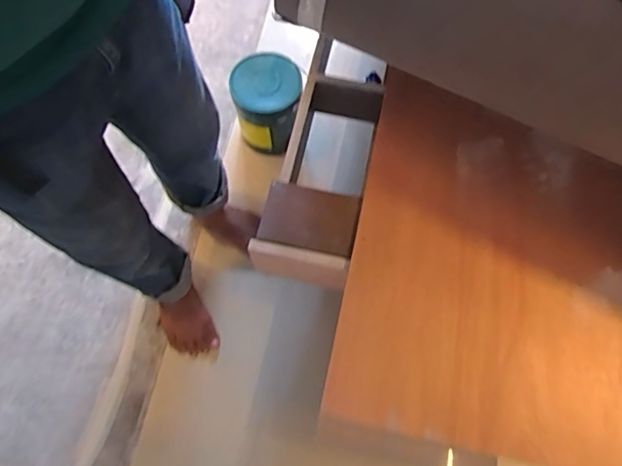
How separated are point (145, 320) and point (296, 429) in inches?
16.56

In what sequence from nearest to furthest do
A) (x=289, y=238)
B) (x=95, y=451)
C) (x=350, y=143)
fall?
(x=289, y=238) < (x=95, y=451) < (x=350, y=143)

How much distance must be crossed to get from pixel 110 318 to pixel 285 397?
44.3cm

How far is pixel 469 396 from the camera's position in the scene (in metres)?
0.753

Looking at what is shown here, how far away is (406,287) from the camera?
0.828 meters

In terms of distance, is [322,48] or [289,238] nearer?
[289,238]

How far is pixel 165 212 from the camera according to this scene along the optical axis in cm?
122.7

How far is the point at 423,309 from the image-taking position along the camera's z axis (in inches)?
31.99

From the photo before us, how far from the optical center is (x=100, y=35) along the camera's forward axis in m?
0.480

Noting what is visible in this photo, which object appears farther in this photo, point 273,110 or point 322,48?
point 273,110

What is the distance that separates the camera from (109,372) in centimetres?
108.1

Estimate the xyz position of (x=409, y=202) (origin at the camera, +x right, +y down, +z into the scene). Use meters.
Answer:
(0.180, -0.056, 0.883)

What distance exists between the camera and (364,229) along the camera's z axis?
866 mm

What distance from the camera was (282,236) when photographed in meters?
0.865

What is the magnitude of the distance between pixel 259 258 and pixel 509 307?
0.442 m

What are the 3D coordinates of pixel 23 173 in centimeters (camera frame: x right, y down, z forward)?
(-30.5, -6.4, 51.0)

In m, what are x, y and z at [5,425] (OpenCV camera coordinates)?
(-0.653, 0.412, 1.034)

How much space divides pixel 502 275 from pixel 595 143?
0.252 meters

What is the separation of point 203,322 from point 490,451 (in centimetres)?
64.2

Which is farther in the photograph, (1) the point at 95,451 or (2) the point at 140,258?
(1) the point at 95,451

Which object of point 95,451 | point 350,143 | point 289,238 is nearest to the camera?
point 289,238

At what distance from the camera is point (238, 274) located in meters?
1.170

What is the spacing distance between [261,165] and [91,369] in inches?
25.22
